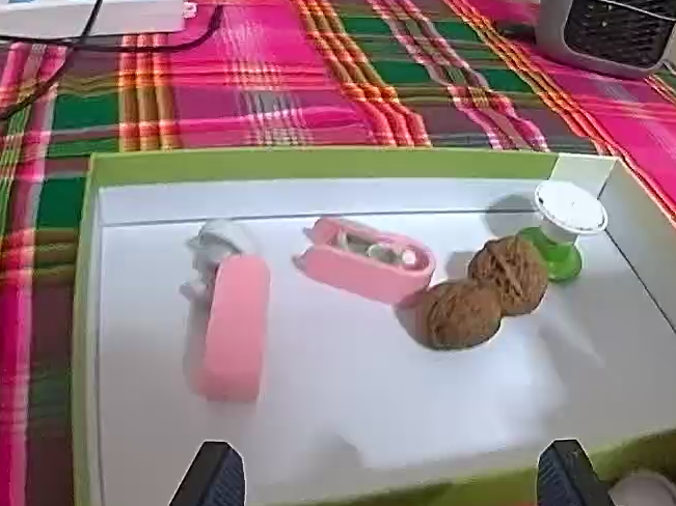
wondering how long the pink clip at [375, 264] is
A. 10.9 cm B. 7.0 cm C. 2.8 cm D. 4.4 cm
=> D
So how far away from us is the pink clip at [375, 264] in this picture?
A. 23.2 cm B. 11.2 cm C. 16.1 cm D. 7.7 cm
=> A
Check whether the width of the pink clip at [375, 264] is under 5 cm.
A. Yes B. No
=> A
